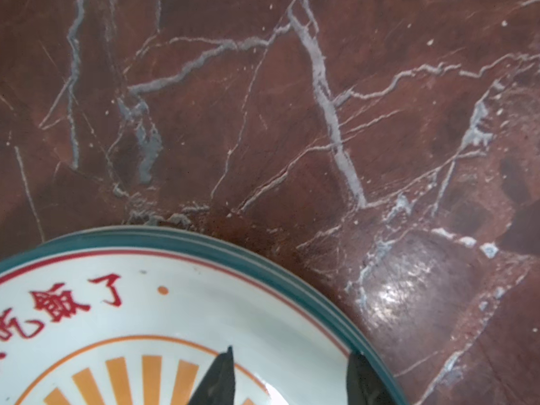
Getting the TCP in line with the plate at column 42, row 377 takes eighty-nine millimetres to the left and twenty-five millimetres down.
